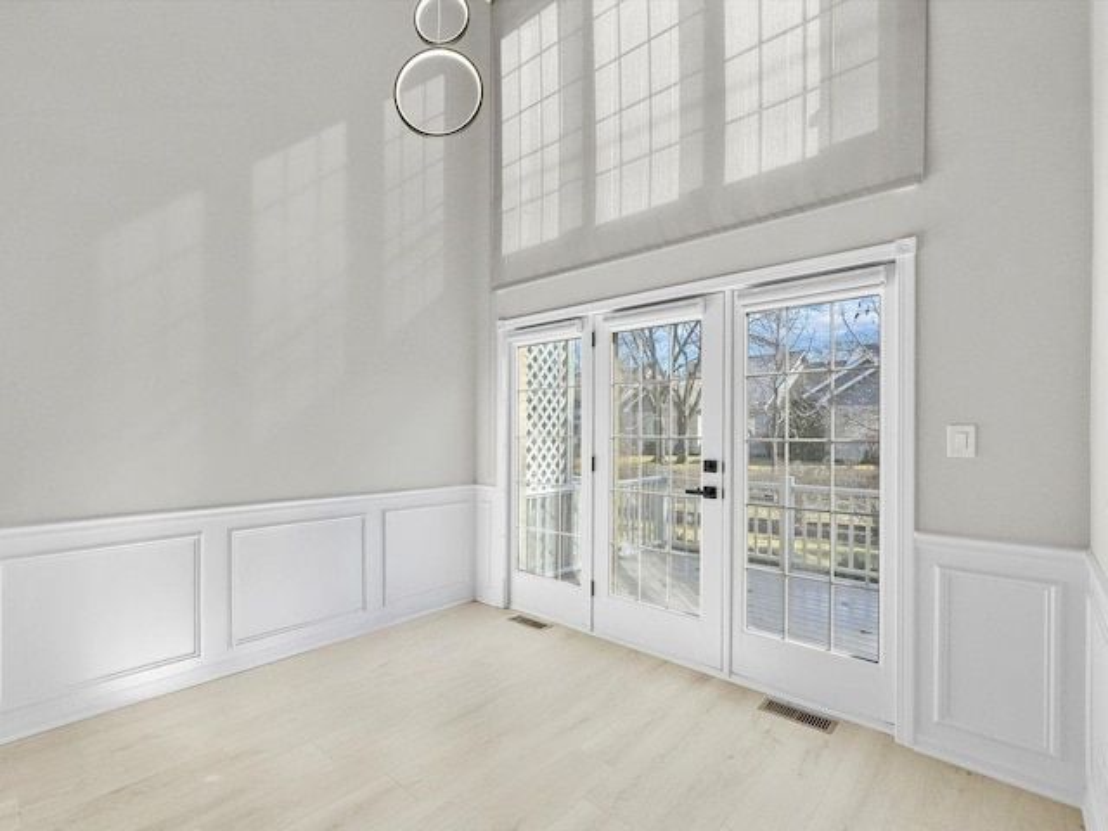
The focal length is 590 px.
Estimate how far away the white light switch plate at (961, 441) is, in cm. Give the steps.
Edge pixels: (961, 424), (961, 458)
Real size ≈ 13.6 cm
Size in the image = 458 - 424 = 34 px
Distance = focal length * real size / size in the image = 590 * 13.6 / 34 = 236.0 cm
